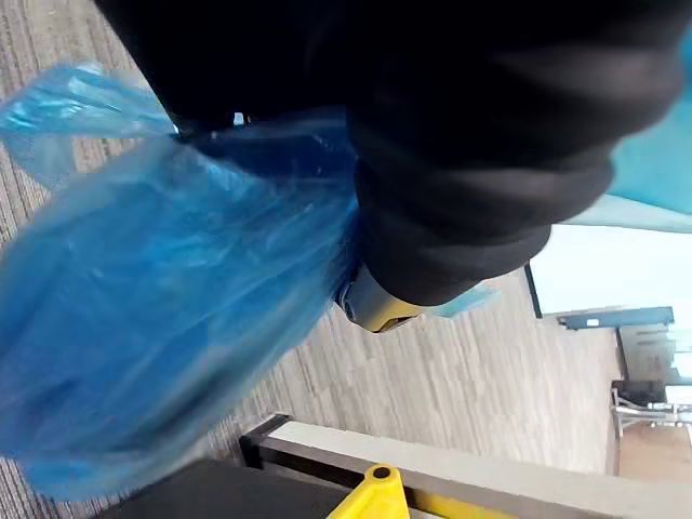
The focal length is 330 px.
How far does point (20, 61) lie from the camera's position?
1.703 feet

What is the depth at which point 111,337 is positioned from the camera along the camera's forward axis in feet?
0.37

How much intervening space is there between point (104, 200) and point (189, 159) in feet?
0.12

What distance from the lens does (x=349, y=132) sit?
6.9 centimetres

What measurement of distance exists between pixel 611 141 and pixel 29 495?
2.574 ft

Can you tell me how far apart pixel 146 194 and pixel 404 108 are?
8.9 centimetres

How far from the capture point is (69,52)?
57.2 centimetres

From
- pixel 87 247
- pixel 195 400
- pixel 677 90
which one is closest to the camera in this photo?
pixel 677 90

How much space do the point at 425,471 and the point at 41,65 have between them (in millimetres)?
894

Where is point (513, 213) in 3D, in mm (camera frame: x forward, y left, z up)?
(70, -34, 12)

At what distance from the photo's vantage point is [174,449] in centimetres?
18.8

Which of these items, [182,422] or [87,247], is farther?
[182,422]

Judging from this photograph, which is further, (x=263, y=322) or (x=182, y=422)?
(x=182, y=422)

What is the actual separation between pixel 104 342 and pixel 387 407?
1010 millimetres

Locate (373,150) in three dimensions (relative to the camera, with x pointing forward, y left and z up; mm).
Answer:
(65, -4, 24)

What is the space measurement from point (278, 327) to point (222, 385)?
3.4 cm

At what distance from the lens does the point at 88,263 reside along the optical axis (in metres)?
0.11

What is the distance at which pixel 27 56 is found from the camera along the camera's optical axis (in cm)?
52.7

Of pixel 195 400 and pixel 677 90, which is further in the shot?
pixel 195 400

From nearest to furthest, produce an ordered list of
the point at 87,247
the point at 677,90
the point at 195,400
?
1. the point at 677,90
2. the point at 87,247
3. the point at 195,400

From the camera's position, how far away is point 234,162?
0.318ft

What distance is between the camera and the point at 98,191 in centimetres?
11.1

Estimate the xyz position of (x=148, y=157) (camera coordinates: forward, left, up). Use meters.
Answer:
(0.106, 0.065, 0.036)
